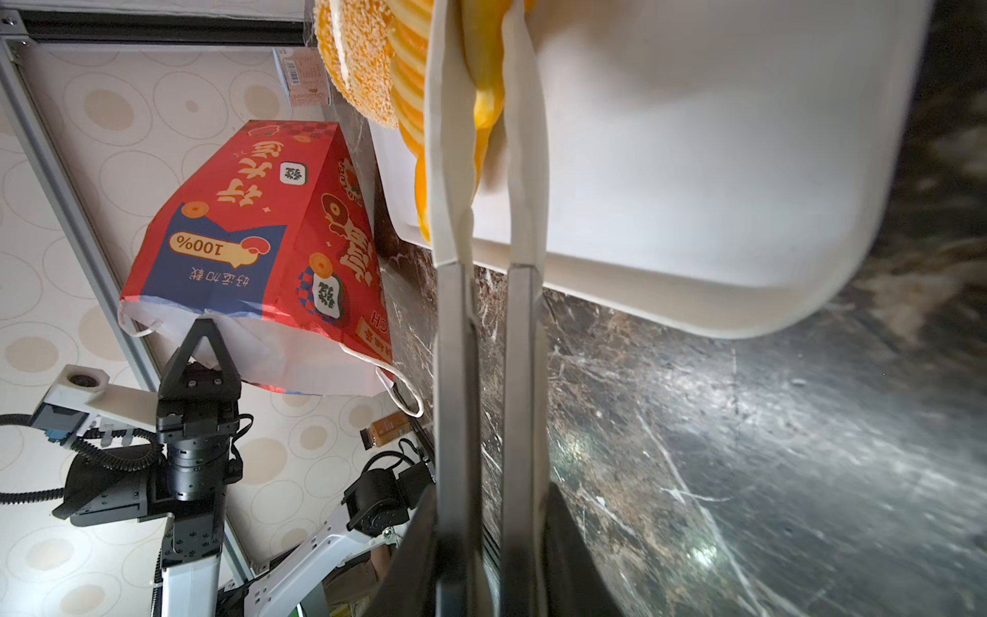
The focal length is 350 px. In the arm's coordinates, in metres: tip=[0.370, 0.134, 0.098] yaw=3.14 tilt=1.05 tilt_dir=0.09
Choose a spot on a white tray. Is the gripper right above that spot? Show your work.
White tray: at (728, 110)
Where the gripper would land: (684, 383)
Offset right in the picture ≈ -0.010 m (measured in the arm's xy plane; from this camera angle, the point appears right of the landing spot)
Offset up in the picture ≈ 0.086 m
Picture right, in the arm's axes = (cos(yaw), sin(yaw)) = (cos(3.14), sin(3.14)) = (-1.000, 0.002)
Picture up, in the arm's axes = (-sin(yaw), cos(yaw)) = (-0.002, -1.000)
Move = offset right × picture right + offset up × picture up = -0.010 × (-1.000, 0.002) + 0.086 × (-0.002, -1.000) = (0.010, -0.086) m
Goal = tip + move = (0.370, 0.134) + (0.010, -0.086) = (0.380, 0.048) m
Distance to move = √(0.010² + (-0.086)²) = 0.087 m
Lined up (within 0.02 m)? 0.087 ≥ 0.02, so no
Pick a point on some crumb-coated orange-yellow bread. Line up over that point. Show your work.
Crumb-coated orange-yellow bread: at (354, 48)
Where the gripper would land: (684, 383)
Offset right in the picture ≈ -0.194 m
Offset up in the picture ≈ 0.107 m
Picture right, in the arm's axes = (cos(yaw), sin(yaw)) = (cos(3.14), sin(3.14)) = (-1.000, 0.002)
Picture up, in the arm's axes = (-sin(yaw), cos(yaw)) = (-0.002, -1.000)
Move = offset right × picture right + offset up × picture up = -0.194 × (-1.000, 0.002) + 0.107 × (-0.002, -1.000) = (0.194, -0.107) m
Goal = tip + move = (0.370, 0.134) + (0.194, -0.107) = (0.564, 0.027) m
Distance to move = √(0.194² + (-0.107)²) = 0.222 m
Lined up before moving (within 0.02 m)? 0.222 ≥ 0.02, so no
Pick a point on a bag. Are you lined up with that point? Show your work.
Bag: at (258, 253)
Where the gripper would land: (684, 383)
Offset right in the picture ≈ -0.311 m
Offset up in the picture ≈ -0.033 m (measured in the arm's xy plane; from this camera angle, the point appears above the landing spot)
Picture right, in the arm's axes = (cos(yaw), sin(yaw)) = (cos(3.14), sin(3.14)) = (-1.000, 0.002)
Picture up, in the arm's axes = (-sin(yaw), cos(yaw)) = (-0.002, -1.000)
Move = offset right × picture right + offset up × picture up = -0.311 × (-1.000, 0.002) + (-0.033) × (-0.002, -1.000) = (0.311, 0.032) m
Goal = tip + move = (0.370, 0.134) + (0.311, 0.032) = (0.681, 0.166) m
Distance to move = √(0.311² + 0.032²) = 0.313 m
Lined up (within 0.02 m)? 0.313 ≥ 0.02, so no
